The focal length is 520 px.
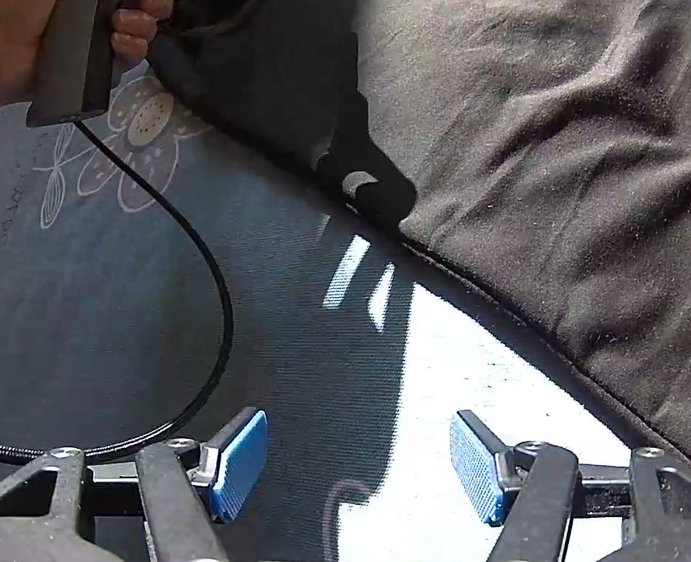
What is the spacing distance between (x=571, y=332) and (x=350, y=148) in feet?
0.535

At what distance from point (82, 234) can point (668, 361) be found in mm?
429

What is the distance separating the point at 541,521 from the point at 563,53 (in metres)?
0.278

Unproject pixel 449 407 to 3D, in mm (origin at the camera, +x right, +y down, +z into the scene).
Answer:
(45, 55, 224)

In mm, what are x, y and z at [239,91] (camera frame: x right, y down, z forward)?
(-78, -139, 371)

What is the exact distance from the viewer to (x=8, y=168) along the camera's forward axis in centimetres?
58.2

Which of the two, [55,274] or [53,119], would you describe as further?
[55,274]

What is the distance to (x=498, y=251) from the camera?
9.47 inches

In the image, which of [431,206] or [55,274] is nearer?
[431,206]

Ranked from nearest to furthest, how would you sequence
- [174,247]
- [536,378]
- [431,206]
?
[536,378] → [431,206] → [174,247]

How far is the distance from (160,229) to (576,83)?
288 millimetres

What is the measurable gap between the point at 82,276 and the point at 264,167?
0.591 ft

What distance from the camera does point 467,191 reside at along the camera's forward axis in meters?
0.261

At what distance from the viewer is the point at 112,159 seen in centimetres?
43.8

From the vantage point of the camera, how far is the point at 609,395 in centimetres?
19.4

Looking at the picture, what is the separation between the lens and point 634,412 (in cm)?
18.8

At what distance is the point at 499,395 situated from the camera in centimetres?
21.7

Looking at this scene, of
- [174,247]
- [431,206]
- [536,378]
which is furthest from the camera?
[174,247]

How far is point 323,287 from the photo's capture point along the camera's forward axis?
280 millimetres

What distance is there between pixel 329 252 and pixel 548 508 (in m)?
0.225

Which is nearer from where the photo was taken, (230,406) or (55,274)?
(230,406)

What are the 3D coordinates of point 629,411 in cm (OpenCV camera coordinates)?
(11.3, 5.1, 18.7)

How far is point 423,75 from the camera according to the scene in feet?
1.005
